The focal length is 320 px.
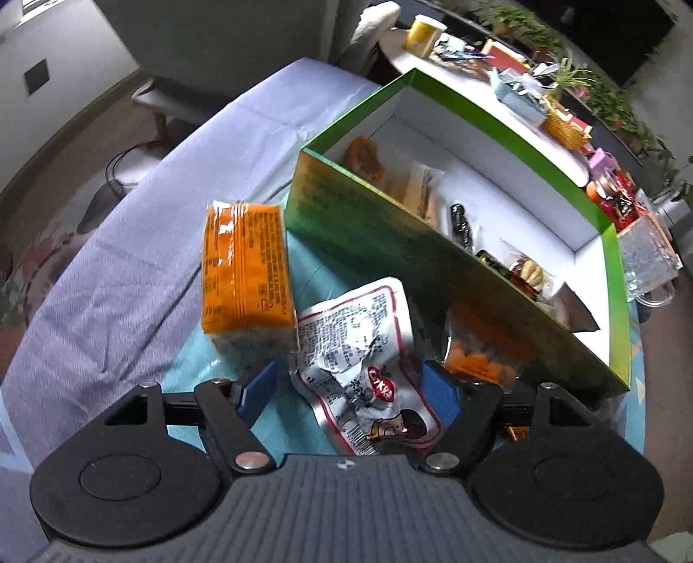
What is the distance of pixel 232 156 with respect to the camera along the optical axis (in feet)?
0.76

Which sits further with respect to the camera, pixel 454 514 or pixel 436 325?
pixel 436 325

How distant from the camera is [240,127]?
24.8 centimetres

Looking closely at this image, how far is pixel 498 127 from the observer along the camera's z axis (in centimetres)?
27.0

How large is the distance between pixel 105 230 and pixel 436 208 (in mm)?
254

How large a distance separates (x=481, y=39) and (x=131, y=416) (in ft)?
8.15

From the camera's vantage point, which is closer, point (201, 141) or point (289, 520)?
point (289, 520)

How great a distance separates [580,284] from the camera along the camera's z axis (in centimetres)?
28.6

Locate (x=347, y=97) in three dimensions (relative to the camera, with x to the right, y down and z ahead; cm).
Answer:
(0.1, -21.5, 31.7)

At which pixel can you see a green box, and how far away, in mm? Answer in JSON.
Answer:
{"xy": [372, 225], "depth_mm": 176}

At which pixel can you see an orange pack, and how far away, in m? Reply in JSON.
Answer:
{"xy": [244, 269], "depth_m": 0.155}

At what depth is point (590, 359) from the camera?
0.16 metres

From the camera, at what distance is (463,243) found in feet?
0.83

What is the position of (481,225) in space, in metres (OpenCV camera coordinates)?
(0.127, -0.060, 0.282)

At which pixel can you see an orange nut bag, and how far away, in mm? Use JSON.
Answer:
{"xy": [481, 354], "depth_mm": 175}

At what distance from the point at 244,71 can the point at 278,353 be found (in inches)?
26.32

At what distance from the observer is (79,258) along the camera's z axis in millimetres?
158

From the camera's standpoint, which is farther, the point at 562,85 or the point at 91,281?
the point at 562,85

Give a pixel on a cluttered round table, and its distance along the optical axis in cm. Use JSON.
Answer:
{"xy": [473, 82], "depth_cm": 74.0}

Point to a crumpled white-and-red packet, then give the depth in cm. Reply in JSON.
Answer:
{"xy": [359, 341], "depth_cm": 15.0}

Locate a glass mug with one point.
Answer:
(650, 259)

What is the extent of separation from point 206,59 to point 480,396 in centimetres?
78.2

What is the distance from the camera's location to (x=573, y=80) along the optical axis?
2.526 ft
